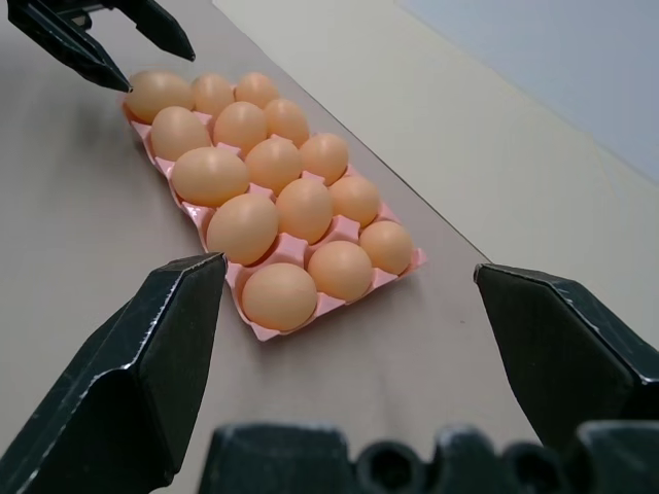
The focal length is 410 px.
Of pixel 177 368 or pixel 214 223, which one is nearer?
pixel 177 368

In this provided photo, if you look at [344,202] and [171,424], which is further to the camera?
[344,202]

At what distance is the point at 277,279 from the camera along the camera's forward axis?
22.7cm

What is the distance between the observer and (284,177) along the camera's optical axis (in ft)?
0.958

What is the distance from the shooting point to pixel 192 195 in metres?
0.261

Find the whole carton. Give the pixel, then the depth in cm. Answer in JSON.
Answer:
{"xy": [396, 270], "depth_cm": 28.1}

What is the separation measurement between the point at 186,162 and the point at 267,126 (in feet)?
0.311

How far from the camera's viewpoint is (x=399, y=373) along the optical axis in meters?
0.249

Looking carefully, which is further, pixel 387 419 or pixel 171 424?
pixel 387 419

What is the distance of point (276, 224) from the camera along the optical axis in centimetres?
25.8

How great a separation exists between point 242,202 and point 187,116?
99mm

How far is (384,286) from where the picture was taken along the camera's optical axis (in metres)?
0.298

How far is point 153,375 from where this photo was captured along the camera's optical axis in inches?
2.37

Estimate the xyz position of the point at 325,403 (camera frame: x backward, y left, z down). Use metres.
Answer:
(-0.225, -0.001, 0.088)

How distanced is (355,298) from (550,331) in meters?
0.185

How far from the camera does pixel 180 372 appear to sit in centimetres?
6.9

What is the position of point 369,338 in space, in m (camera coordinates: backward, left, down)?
(-0.263, -0.029, 0.060)

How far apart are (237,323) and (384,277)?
0.099m
